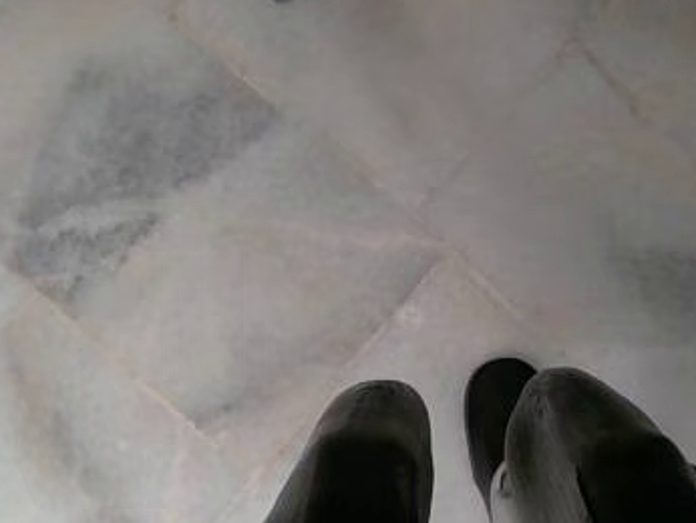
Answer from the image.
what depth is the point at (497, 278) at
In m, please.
0.65 m.
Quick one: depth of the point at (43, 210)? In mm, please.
723 mm.
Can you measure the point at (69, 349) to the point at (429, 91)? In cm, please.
37 cm.
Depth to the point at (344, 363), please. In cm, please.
66 cm.
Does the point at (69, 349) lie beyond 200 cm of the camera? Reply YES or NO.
NO.
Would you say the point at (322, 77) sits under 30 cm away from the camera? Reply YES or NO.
NO.
